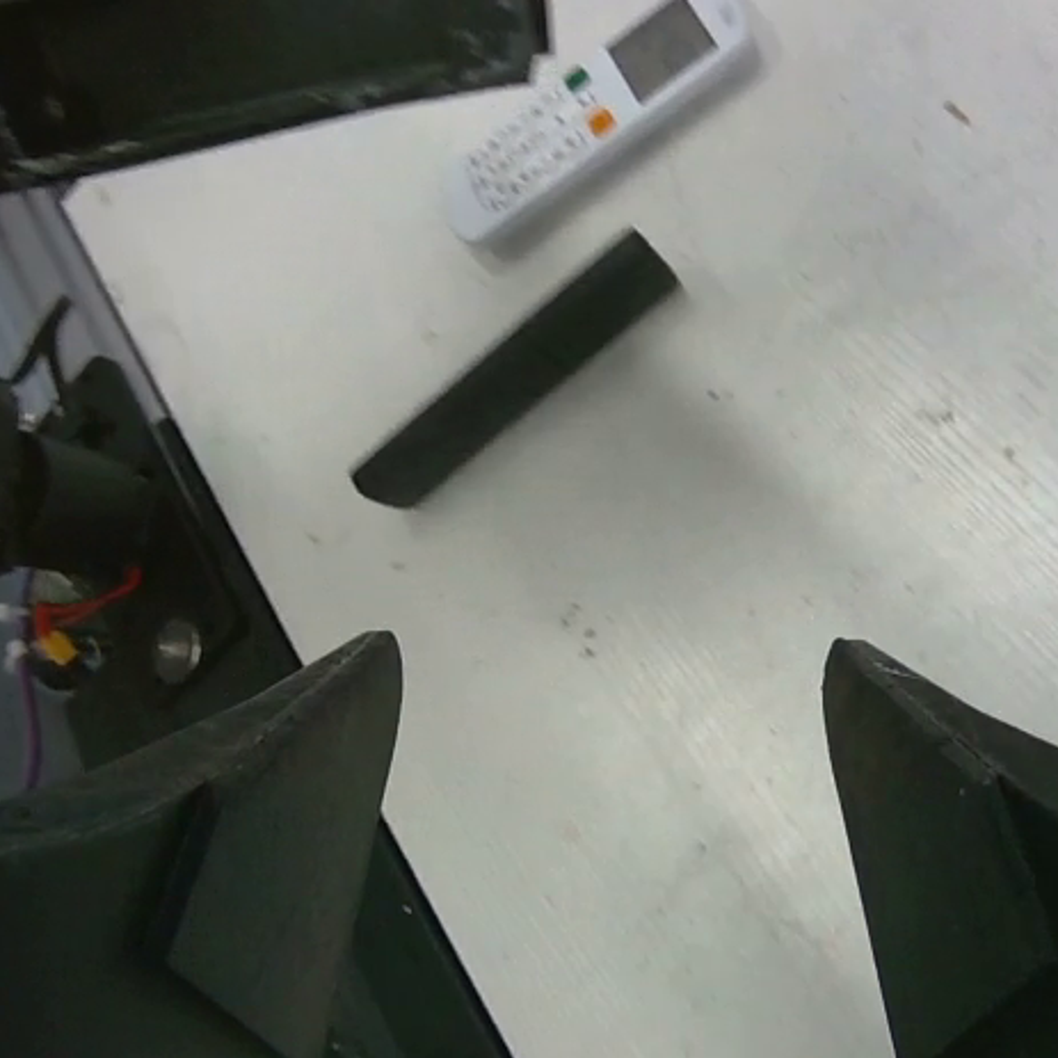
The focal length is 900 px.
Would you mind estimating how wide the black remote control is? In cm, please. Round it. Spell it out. three centimetres
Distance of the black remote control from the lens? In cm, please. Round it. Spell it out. thirty-five centimetres
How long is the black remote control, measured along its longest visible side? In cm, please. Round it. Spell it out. fifteen centimetres
